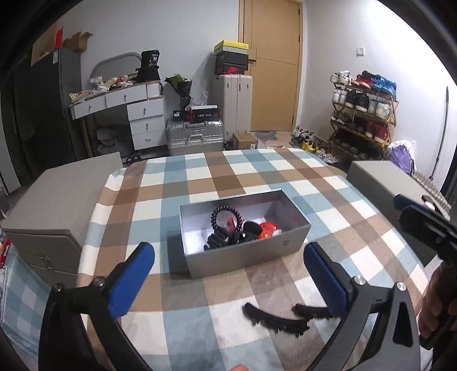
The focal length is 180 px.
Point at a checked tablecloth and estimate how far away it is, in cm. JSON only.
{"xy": [199, 177], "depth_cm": 45.5}
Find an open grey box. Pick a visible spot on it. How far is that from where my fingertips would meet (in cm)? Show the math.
Where the fingertips would meet: pixel (228, 240), depth ≈ 13.1 cm
Open grey box: pixel (245, 258), depth ≈ 23.1 cm
Ahead = object depth − fingertip depth = 23.1 − 13.1 = 10.0 cm
Right of the fingertips ≈ 2.3 cm
Down from the fingertips ≈ 5.3 cm
Total distance = √(ahead² + right² + down²) = √(10.0² + 2.3² + 5.3²) = 11.5 cm
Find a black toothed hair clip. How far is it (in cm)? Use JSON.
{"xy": [274, 321], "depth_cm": 17.3}
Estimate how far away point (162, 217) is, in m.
0.331
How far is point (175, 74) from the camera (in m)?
1.433
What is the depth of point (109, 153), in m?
1.453
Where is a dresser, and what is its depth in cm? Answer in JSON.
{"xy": [142, 114], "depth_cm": 131.9}
